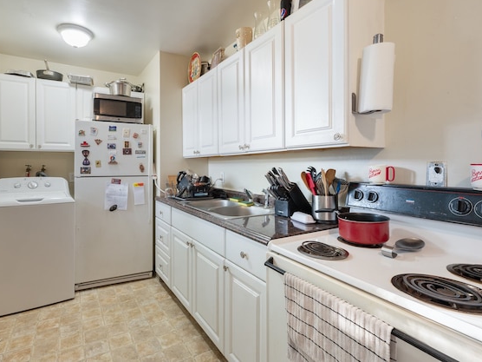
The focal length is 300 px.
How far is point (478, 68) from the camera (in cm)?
119.2
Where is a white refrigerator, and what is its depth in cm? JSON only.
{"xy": [113, 202], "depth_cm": 280.2}
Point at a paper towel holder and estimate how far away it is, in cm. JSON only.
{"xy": [353, 95], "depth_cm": 139.7}
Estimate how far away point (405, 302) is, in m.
0.834
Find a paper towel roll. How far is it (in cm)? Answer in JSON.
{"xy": [377, 78], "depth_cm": 132.5}
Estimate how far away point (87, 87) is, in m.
3.037
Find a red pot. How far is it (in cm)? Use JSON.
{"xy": [364, 227], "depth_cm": 121.3}
